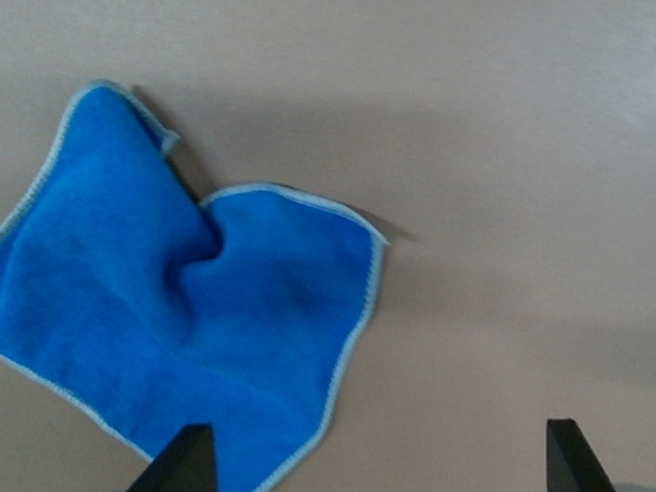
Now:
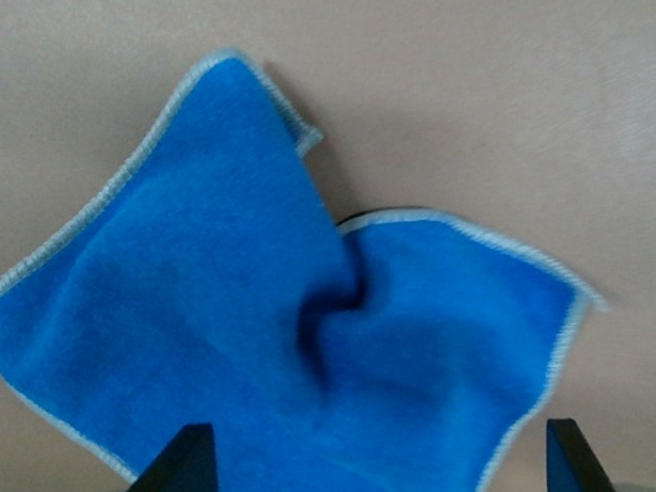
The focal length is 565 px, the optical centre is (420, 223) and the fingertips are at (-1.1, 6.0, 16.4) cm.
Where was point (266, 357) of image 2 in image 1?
[144, 298]
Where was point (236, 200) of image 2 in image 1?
[107, 188]
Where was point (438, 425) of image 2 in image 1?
[286, 341]
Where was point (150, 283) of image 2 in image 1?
[68, 255]
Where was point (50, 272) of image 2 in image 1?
out of view
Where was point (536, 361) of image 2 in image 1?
[355, 288]
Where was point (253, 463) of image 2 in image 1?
[167, 385]
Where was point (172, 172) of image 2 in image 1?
[70, 173]
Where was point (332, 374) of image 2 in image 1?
[195, 307]
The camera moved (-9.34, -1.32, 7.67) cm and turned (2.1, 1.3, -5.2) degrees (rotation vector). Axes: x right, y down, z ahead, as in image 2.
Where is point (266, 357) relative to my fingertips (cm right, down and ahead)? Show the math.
Same point in image 1: (144, 298)
Lens distortion: small
Corrected for the turn = (144, 298) rotated by (-2.1, -1.3, 5.2) degrees = (120, 294)
Parallax in x = 120 − 266 = -146 px
Pixels from centre = 120 − 420 = -300 px
Depth = (focal length × move right − pixels from centre × move ahead) / parallax = (565 × (-9.34) − (-300) × 7.67) / (-146) = (-5277.1 − (-2301)) / (-146) = -2976.1 / (-146) = 20.4 cm
Right of the camera = (x − centre x) × depth / focal length = (266 − 420) × 20.4 / 565 = -5.6 cm
Down from the camera = (y − centre y) × depth / focal length = (357 − 223) × 20.4 / 565 = 4.8 cm
Offset = (right, down, depth) − fingertips = (-5.6, 4.8, 20.4) − (-1.1, 6.0, 16.4) = (-4.5, -1.2, 4.0) cm
If I closed now, would that point be between the fingertips? no
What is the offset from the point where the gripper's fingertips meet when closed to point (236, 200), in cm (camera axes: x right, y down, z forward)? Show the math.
Same point in image 1: (107, 188)
Lens distortion: small
Corrected for the turn = (107, 188) rotated by (-2.1, -1.3, 5.2) degrees = (94, 179)
Parallax in x = 94 − 236 = -142 px
Pixels from centre = 94 − 420 = -326 px
Depth = (focal length × move right − pixels from centre × move ahead) / parallax = (565 × (-9.34) − (-326) × 7.67) / (-142) = (-5277.1 − (-2500.42)) / (-142) = -2776.68 / (-142) = 19.6 cm
Right of the camera = (x − centre x) × depth / focal length = (236 − 420) × 19.6 / 565 = -6.4 cm
Down from the camera = (y − centre y) × depth / focal length = (200 − 223) × 19.6 / 565 = -0.8 cm
Offset = (right, down, depth) − fingertips = (-6.4, -0.8, 19.6) − (-1.1, 6.0, 16.4) = (-5.3, -6.8, 3.2) cm
If I closed now, would that point be between the fingertips? no
